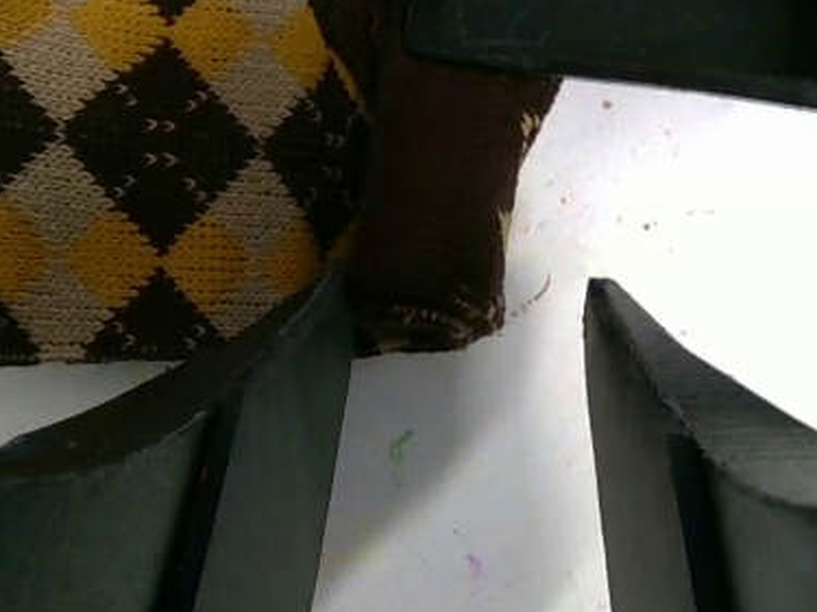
left or right for the tan argyle sock
Answer:
left
Estimate the distance between the camera and the tan argyle sock. [cm] Round it. Digits only.
Answer:
13
